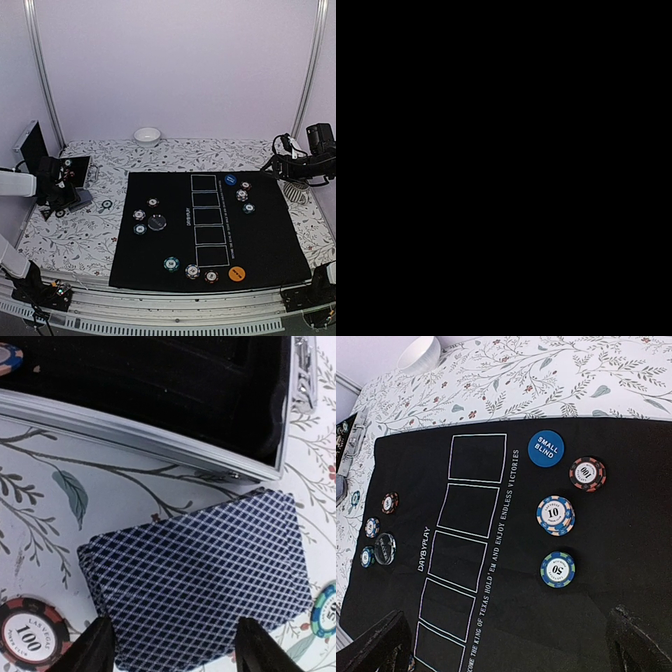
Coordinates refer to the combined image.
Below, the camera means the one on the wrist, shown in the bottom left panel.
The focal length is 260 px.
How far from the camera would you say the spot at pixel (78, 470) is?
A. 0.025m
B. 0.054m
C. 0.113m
C

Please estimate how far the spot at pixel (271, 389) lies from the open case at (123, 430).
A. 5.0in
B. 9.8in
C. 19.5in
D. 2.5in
D

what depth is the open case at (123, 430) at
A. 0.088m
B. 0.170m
A

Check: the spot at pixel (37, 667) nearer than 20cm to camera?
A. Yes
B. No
A

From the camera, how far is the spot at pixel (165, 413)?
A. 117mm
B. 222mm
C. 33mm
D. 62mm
A

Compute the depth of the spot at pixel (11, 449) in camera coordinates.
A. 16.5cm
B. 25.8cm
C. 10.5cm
C

